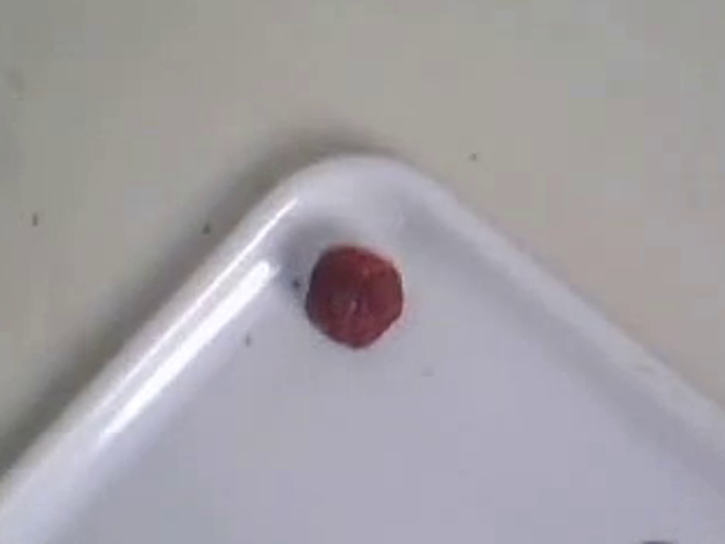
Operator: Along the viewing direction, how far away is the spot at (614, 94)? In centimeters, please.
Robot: Maybe 29.3 cm.
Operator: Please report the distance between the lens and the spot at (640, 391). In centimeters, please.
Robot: It's 26.5 cm away.
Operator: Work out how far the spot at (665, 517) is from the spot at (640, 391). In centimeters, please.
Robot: 2.9 cm
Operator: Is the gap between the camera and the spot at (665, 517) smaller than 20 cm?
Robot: Nope
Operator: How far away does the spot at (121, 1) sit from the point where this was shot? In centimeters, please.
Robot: I'd estimate 33.5 cm.
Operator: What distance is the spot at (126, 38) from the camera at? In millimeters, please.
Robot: 331 mm or so.
